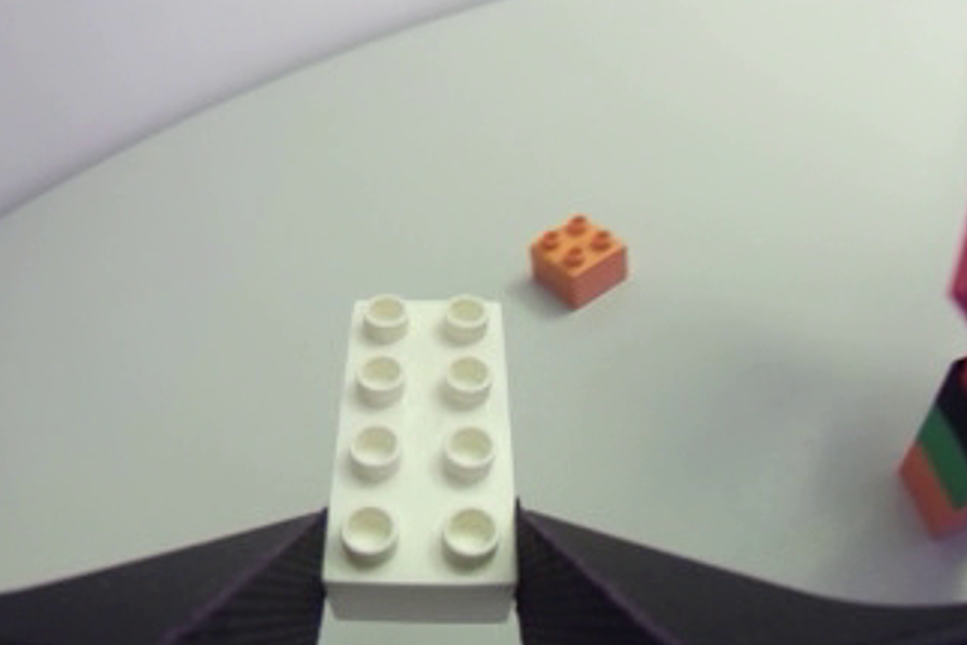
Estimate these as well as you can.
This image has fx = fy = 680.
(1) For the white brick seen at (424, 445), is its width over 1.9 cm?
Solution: Yes.
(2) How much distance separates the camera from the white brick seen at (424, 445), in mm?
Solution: 119
